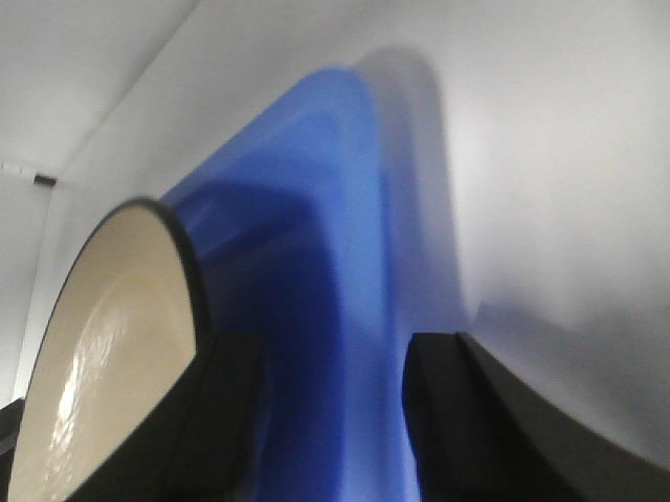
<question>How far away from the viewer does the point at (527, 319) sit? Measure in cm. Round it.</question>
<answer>14</answer>
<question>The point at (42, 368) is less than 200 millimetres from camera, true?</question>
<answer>no</answer>
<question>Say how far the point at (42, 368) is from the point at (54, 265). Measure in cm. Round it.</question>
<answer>40</answer>
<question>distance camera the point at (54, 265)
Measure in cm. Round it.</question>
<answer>65</answer>
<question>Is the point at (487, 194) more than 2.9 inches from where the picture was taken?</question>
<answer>yes</answer>
